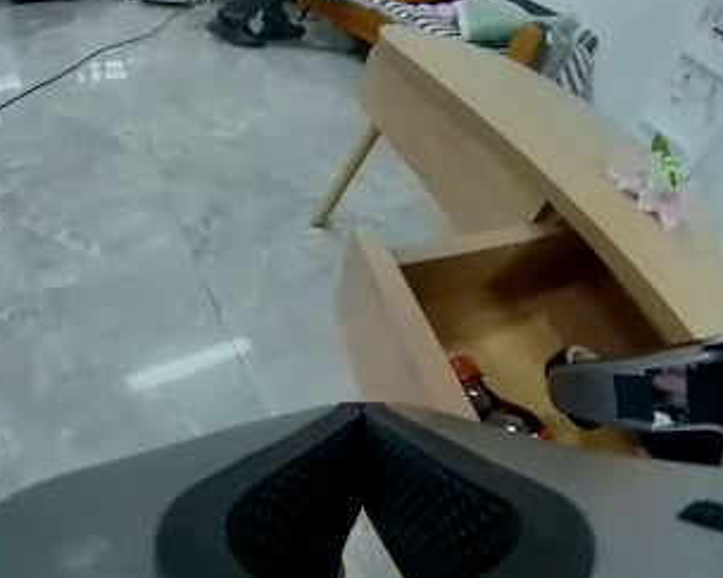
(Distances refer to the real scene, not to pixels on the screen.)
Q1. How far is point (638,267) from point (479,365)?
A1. around 13.2 centimetres

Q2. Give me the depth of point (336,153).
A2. around 100.6 centimetres

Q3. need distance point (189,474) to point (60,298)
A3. around 62.3 centimetres

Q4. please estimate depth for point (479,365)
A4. around 26.7 centimetres

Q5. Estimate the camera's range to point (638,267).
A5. around 20.6 centimetres

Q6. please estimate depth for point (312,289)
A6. around 67.7 centimetres

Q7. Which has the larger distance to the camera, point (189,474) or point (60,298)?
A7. point (60,298)

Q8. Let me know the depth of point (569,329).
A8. around 30.4 centimetres

